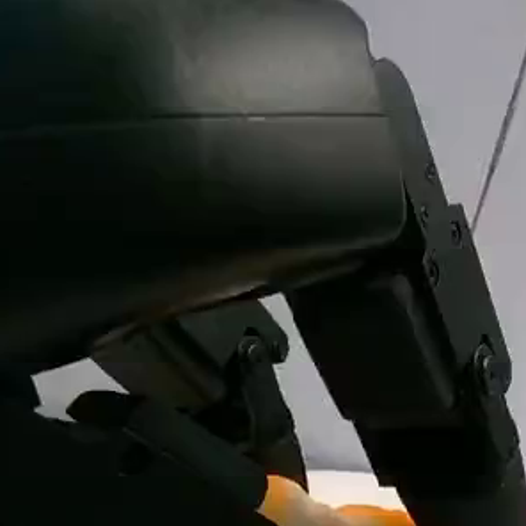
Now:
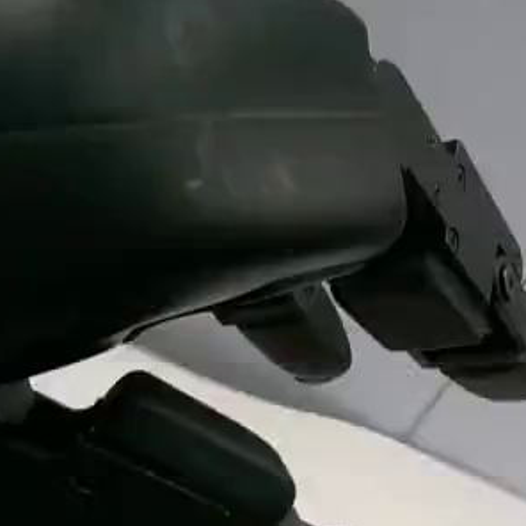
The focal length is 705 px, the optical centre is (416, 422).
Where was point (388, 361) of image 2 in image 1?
hidden
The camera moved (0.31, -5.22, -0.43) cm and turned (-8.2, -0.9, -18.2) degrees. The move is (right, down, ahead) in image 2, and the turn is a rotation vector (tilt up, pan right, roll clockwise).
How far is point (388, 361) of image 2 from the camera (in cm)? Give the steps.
Same point in image 1: hidden, so can't triangulate
Estimated depth ~ 46.7 cm
